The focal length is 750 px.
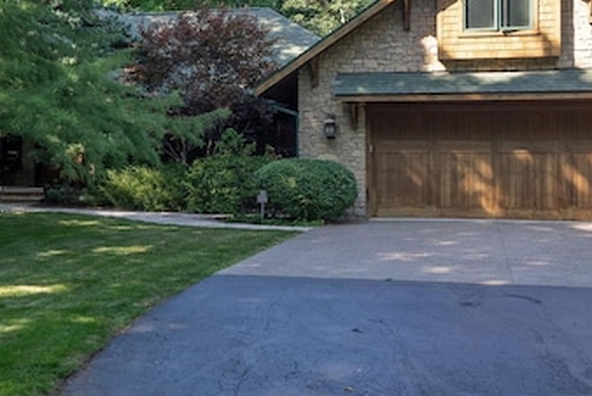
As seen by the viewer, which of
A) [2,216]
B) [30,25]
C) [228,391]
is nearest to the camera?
[228,391]

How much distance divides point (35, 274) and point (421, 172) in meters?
10.2

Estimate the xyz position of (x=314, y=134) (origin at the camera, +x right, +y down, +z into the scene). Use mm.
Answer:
(389, -1412, 16675)

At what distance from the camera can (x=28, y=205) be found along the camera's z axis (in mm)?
18671

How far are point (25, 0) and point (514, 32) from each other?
10503 mm

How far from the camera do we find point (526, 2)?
15876mm

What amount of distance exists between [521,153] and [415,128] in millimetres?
2200

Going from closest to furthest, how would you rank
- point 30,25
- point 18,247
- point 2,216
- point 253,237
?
point 30,25
point 18,247
point 253,237
point 2,216

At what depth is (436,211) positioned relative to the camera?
1689 centimetres

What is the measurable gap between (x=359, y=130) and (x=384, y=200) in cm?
171

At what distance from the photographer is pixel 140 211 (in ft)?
57.1

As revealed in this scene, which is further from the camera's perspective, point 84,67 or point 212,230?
point 212,230

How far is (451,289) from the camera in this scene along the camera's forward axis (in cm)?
858

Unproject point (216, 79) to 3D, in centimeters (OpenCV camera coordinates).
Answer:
(-188, -279, 1757)

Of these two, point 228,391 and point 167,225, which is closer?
point 228,391

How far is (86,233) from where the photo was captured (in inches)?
494

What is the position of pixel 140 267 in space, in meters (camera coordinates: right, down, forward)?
(-1.93, 0.86, 9.30)

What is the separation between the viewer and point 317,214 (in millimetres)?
15372

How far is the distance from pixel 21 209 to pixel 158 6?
18039mm

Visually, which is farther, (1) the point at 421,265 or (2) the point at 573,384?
(1) the point at 421,265

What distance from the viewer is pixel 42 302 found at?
7150mm

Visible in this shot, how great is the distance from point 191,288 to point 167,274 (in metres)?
0.80

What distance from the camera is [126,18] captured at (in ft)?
76.3
